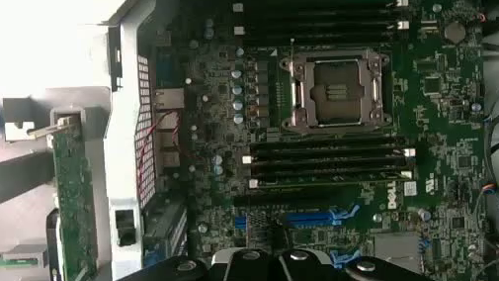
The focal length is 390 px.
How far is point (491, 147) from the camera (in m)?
0.374
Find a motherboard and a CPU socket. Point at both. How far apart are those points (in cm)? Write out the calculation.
Motherboard: at (320, 117), depth ≈ 35.9 cm
CPU socket: at (335, 84), depth ≈ 35.9 cm
Difference across the image ≈ 3.3 cm
Depth difference = 35.9 − 35.9 = 0.0 cm
Total distance = √(difference across the image² + depth difference²) = √(3.3² + 0.0²) = 3.3 cm
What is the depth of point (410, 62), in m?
0.363
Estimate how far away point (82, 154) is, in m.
0.336
